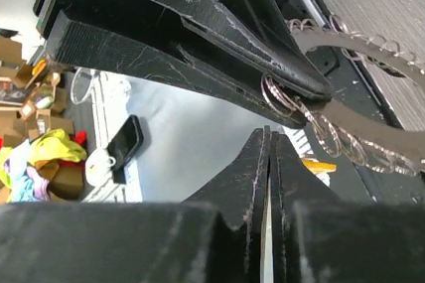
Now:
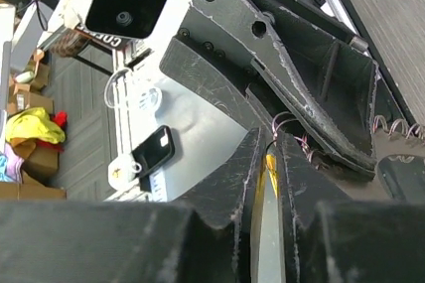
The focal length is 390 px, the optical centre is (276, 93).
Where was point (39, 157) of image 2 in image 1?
[63, 177]
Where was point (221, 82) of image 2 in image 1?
moved
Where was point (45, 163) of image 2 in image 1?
[70, 182]
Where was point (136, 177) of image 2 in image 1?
[110, 170]
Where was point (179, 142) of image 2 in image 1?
[147, 129]
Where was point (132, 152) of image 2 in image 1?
[107, 147]
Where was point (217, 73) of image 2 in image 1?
moved
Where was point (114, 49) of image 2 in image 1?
hidden
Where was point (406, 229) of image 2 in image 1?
on the gripper
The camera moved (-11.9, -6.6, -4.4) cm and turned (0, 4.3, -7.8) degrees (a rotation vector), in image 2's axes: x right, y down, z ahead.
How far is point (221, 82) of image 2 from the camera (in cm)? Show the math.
In image 1: it moved, so can't triangulate
Depth by eye ≈ 19.4 cm
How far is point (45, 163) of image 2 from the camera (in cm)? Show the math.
In image 1: (70, 182)
Lens distortion: small
Corrected for the turn = (70, 182) rotated by (0, -4.3, 7.8) degrees = (20, 154)
Parallax in x = 20 - 45 = -25 px
Pixels from centre = 20 - 276 = -256 px
Depth = (focal length · move right - pixels from centre · move ahead) / parallax = (390 · (-11.9) - (-256) · (-4.4)) / (-25) = (-4641 - 1126.4) / (-25) = -5767.4 / (-25) = 230.7 cm
